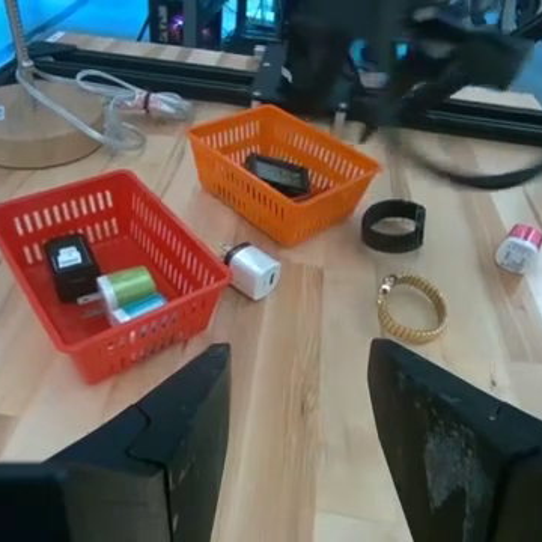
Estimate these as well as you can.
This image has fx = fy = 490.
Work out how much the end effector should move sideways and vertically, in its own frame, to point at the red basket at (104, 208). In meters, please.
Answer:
It's 0.136 m to the left and 0.027 m down.
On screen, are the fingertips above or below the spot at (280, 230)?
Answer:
In the photo, the fingertips are below the spot at (280, 230).
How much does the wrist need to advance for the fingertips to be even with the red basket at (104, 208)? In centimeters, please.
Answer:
The red basket at (104, 208) is 28.8 cm ahead.
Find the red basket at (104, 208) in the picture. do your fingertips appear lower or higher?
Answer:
The fingertips are lower in the picture.
